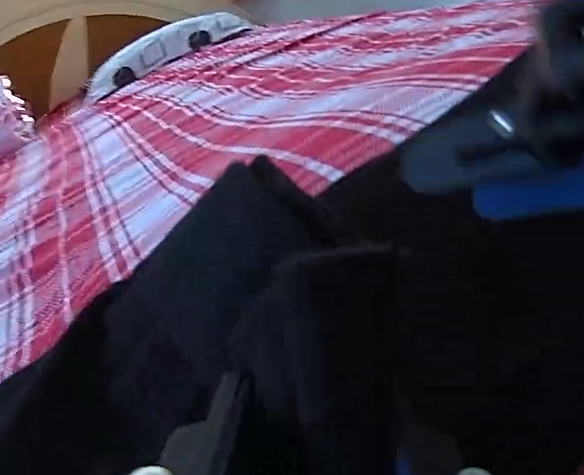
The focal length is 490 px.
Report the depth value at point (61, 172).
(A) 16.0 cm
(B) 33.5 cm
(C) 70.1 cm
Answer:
(C)
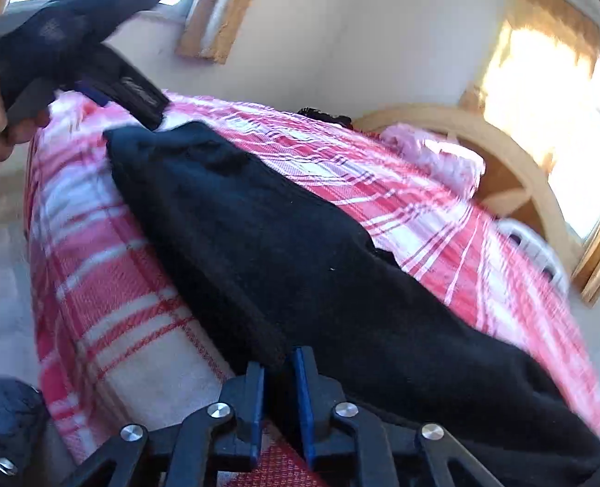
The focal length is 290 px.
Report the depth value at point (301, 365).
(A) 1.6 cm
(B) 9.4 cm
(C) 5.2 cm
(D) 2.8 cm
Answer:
(B)
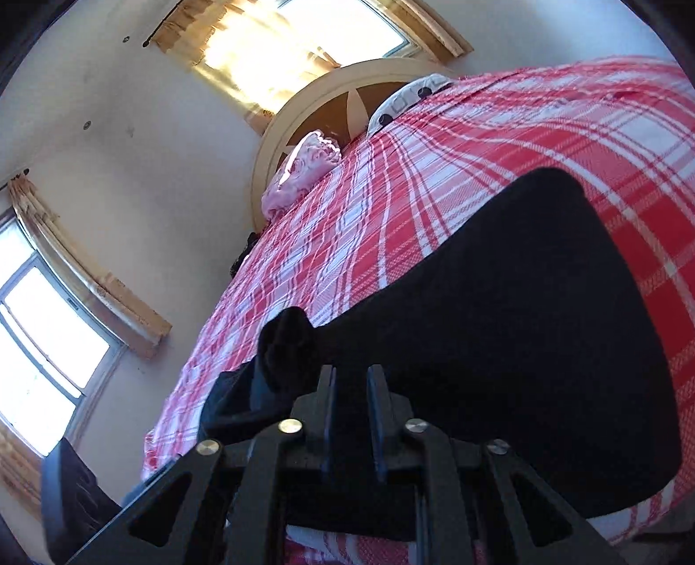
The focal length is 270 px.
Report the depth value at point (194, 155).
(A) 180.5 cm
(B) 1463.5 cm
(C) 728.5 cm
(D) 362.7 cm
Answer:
(A)
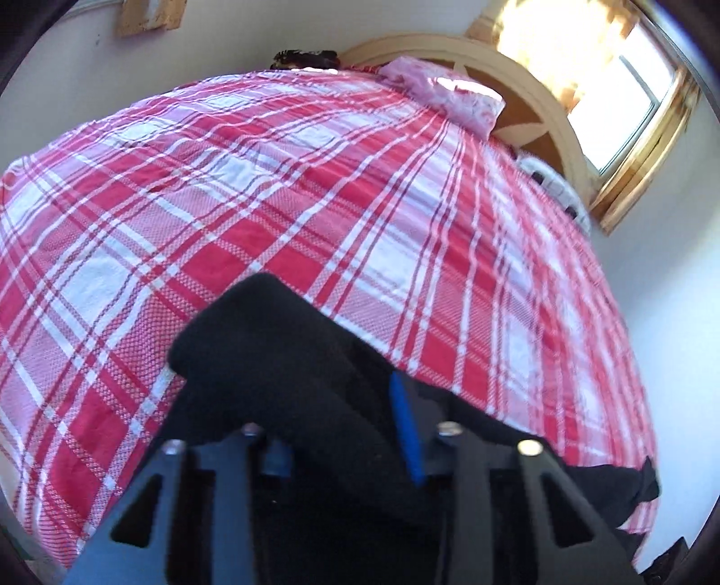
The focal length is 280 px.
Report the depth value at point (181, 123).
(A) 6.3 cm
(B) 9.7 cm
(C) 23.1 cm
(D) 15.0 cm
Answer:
(C)
